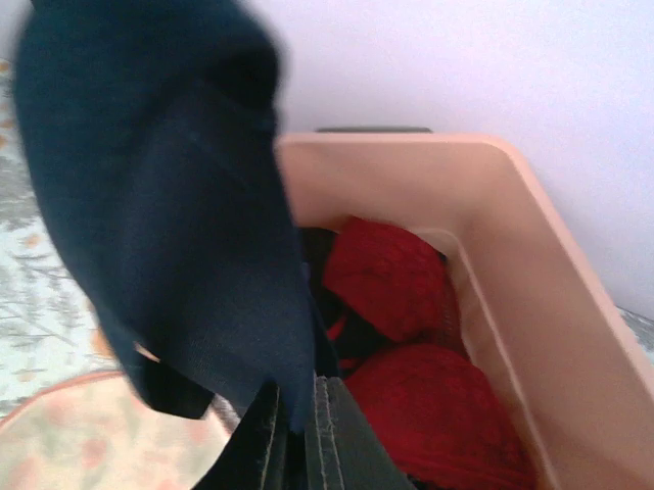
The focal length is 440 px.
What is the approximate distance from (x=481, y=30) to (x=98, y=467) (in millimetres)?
426

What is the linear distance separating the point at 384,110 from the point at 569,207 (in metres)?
0.187

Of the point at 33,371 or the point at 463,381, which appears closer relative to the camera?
the point at 463,381

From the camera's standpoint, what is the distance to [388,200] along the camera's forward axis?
0.376m

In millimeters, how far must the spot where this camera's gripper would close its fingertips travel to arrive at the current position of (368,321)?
237

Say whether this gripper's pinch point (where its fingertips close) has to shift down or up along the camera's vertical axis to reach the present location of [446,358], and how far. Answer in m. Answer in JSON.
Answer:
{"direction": "down", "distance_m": 0.045}

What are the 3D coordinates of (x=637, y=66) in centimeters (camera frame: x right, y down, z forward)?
(20.6, -11.9, 30.7)

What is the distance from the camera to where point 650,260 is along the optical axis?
0.410 m

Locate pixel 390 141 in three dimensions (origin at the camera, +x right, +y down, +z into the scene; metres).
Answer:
(0.048, -0.079, 0.338)

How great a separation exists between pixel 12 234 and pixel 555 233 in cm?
48.5

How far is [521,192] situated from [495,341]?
0.384 ft

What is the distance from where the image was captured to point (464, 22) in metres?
0.330

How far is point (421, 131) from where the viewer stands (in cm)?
41.3

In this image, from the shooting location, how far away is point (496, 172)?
13.91 inches

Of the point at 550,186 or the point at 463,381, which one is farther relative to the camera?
the point at 550,186

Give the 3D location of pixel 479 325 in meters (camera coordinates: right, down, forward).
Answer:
(0.126, 0.067, 0.373)

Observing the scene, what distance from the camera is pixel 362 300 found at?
0.328 meters

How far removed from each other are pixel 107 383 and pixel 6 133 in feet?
1.230

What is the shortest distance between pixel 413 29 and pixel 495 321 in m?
0.239

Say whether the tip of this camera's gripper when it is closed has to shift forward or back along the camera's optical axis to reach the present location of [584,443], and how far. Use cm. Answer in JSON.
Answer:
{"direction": "forward", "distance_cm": 16.9}

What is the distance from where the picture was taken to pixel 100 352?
0.359 meters

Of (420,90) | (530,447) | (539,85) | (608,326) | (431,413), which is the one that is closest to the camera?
(608,326)

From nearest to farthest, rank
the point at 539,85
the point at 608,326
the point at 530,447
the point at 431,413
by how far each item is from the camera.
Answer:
1. the point at 608,326
2. the point at 431,413
3. the point at 530,447
4. the point at 539,85

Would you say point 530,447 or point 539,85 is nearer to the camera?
point 530,447

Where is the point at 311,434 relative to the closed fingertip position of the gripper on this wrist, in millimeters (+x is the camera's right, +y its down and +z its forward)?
(2, -4, -25)

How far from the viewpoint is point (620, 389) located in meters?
0.245

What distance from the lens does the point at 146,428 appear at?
32.7cm
